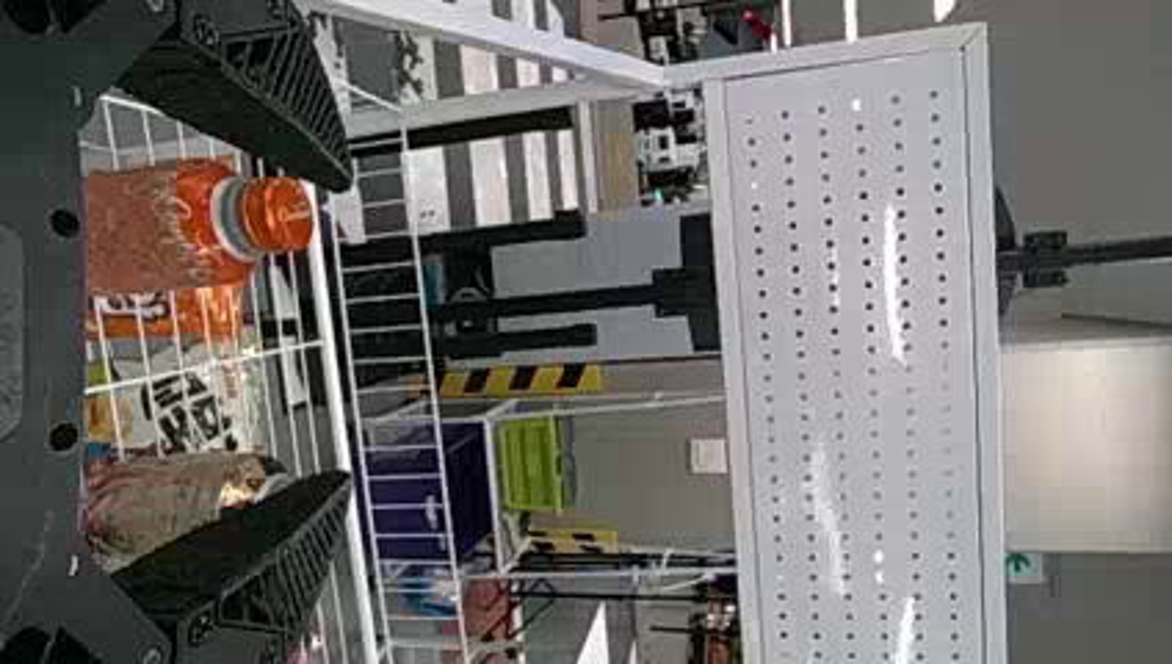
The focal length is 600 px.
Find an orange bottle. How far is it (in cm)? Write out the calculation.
Position in the image: (183, 225)
Endpoints: (189, 160), (203, 287)
Size in the image = sqrt((203 - 189)^2 + (287 - 160)^2) = 128 px
Real size ≈ 6.3 cm
Distance from the camera = focal length * real size / size in the image = 600 * 6.3 / 128 = 29.5 cm
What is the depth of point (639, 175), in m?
7.58
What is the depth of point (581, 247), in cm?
223.2
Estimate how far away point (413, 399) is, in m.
2.37
